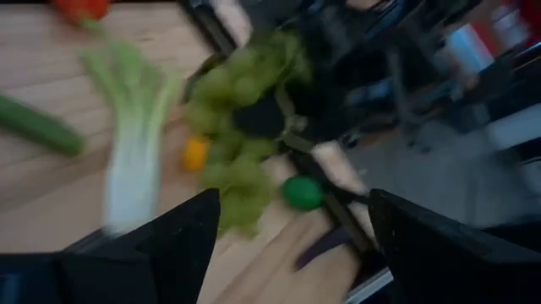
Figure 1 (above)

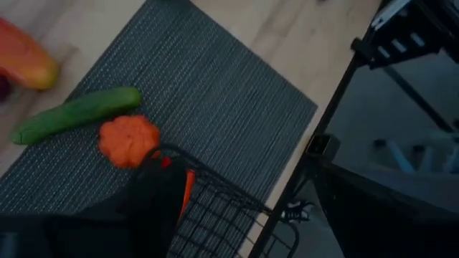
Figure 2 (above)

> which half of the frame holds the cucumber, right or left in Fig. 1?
left
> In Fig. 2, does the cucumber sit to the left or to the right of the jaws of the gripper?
left
